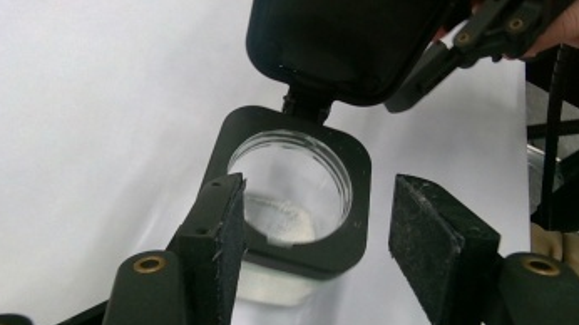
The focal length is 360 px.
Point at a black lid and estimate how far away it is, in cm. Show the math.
Position in the image: (338, 46)
Edge pixels: (248, 51), (422, 51)
Size in pixels = 422 - 248 = 174 px
Physical size ≈ 7.3 cm
Depth = focal length · physical size / size in pixels = 360 · 7.3 / 174 = 15.1 cm
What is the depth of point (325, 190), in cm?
26.2
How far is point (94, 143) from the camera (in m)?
0.236
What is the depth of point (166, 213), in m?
0.226
